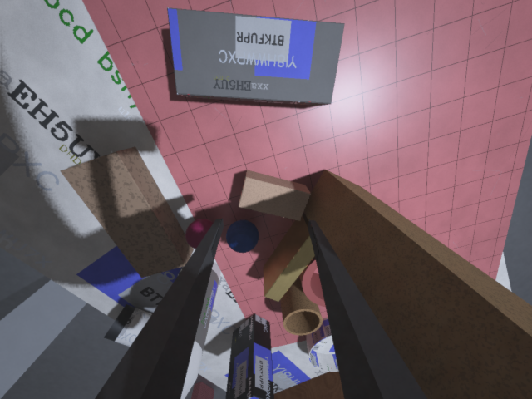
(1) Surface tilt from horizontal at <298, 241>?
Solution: 90°
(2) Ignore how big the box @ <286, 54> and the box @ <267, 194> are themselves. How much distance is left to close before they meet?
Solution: 7.1cm
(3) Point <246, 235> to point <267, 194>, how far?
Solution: 5.3cm
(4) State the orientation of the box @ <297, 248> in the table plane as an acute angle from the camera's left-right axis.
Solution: 61°
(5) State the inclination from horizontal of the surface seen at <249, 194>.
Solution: 0°
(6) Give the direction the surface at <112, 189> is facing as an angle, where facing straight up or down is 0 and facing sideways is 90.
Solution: 0°
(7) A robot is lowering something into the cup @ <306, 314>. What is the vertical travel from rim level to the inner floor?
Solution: 4.7cm
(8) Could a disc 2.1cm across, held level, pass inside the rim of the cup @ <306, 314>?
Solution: yes
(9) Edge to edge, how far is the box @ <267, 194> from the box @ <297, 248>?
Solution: 0.8cm
